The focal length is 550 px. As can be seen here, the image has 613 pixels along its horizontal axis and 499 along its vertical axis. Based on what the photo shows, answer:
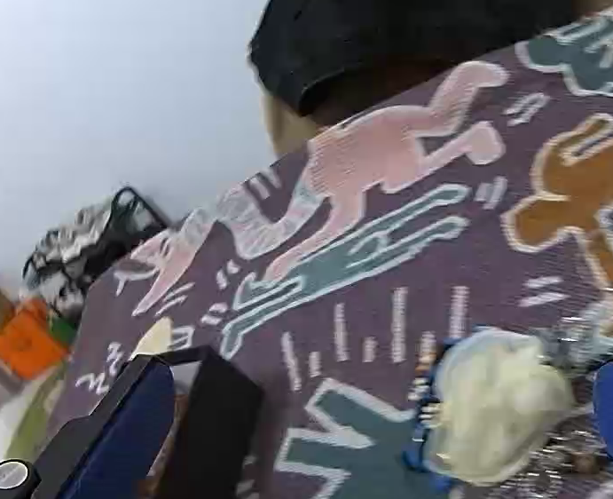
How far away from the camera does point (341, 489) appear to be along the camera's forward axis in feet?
0.93

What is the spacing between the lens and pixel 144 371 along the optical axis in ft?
0.36

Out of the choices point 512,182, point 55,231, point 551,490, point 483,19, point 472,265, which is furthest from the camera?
point 55,231

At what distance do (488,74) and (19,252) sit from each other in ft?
7.79

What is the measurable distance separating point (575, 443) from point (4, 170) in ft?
7.56

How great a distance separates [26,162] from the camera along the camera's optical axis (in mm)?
1990

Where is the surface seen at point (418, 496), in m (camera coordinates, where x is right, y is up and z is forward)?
(0.053, -0.127, 0.254)

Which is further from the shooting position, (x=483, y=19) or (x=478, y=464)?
(x=483, y=19)

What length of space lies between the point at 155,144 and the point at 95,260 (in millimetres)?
519

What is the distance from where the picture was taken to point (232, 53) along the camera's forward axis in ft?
5.66

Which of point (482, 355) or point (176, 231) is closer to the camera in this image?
point (482, 355)

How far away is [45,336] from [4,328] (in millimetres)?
235

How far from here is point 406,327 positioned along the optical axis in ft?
1.12

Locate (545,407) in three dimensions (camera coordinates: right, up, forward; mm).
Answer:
(103, -71, 218)

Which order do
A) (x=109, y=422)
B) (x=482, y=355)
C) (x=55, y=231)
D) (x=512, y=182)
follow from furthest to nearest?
(x=55, y=231) → (x=512, y=182) → (x=482, y=355) → (x=109, y=422)

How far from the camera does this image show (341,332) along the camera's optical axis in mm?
377

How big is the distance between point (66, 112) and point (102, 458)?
204.0 centimetres

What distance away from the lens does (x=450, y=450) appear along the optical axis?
24.0 centimetres

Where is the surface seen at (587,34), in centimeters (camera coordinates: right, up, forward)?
(24.7, 19.1, 41.3)

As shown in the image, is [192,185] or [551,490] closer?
[551,490]

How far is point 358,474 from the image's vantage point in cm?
28.6

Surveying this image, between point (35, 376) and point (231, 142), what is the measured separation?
1724mm

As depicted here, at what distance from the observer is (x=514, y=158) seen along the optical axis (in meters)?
0.39
